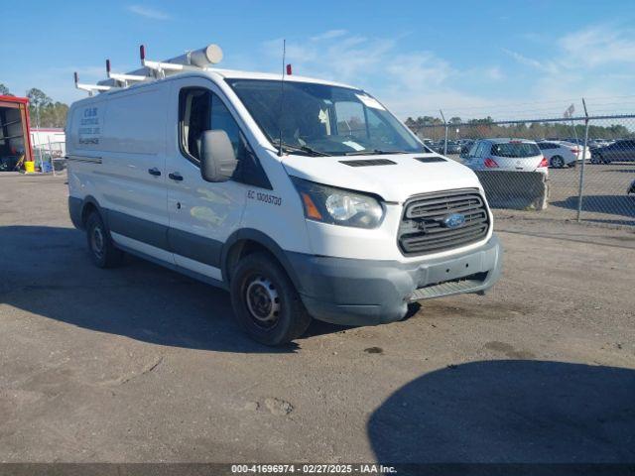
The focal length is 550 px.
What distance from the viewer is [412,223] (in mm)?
4109

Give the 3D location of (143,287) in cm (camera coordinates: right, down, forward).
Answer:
(-208, 59, 652)

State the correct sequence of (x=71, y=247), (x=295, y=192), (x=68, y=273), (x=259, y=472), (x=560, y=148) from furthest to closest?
(x=560, y=148), (x=71, y=247), (x=68, y=273), (x=295, y=192), (x=259, y=472)

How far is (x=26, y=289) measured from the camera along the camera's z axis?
646 centimetres

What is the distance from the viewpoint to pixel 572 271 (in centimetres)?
707

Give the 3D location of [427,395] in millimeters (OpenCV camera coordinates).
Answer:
(752, 1078, 3740)

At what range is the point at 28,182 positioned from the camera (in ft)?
77.4

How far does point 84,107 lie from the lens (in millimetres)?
7465

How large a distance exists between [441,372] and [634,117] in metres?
8.08

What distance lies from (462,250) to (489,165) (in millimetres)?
10081

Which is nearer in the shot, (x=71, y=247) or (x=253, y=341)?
(x=253, y=341)

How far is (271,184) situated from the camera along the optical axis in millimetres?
4223

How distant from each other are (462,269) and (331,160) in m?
1.37

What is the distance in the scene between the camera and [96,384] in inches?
157

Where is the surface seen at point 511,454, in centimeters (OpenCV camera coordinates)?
(108, 121, 305)

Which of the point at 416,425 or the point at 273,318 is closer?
the point at 416,425

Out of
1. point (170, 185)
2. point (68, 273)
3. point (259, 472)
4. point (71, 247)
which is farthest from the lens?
point (71, 247)

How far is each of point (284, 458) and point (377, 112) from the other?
12.3ft

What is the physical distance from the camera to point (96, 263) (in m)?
7.46

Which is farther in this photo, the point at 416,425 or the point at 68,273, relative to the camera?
the point at 68,273

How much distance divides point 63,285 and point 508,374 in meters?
5.19

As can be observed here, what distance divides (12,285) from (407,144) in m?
5.00

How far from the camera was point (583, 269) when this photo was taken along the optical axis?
7168 millimetres
